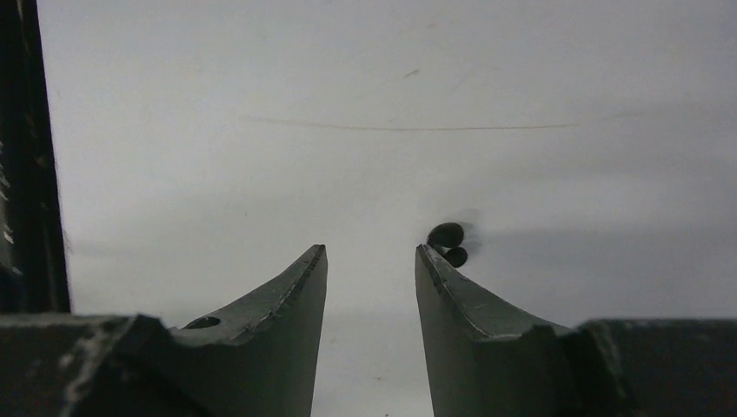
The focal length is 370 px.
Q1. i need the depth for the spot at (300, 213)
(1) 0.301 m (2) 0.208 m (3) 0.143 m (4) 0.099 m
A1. (2) 0.208 m

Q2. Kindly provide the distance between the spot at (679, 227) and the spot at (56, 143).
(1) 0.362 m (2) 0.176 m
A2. (1) 0.362 m

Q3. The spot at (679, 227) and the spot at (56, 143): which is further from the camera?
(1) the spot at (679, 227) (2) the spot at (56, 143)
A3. (1) the spot at (679, 227)

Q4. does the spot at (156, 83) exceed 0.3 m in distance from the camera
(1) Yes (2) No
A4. (2) No

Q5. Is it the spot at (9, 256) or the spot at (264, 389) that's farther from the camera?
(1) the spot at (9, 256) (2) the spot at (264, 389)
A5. (1) the spot at (9, 256)

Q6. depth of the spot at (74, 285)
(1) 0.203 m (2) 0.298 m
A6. (1) 0.203 m

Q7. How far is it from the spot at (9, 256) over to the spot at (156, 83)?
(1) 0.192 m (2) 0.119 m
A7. (2) 0.119 m

